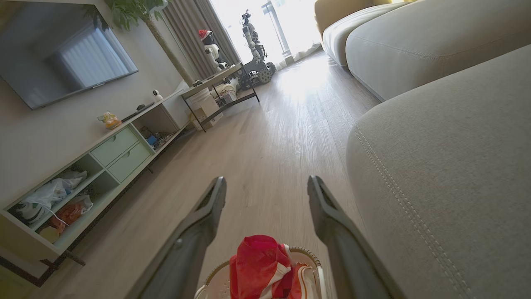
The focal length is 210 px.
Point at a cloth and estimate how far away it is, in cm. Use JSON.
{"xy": [268, 277], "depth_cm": 45.6}
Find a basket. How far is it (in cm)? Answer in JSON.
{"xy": [216, 287], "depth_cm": 50.4}
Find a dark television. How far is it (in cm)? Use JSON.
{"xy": [63, 55], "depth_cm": 178.9}
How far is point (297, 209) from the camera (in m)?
0.78
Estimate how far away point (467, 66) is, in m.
0.48
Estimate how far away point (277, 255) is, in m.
0.47
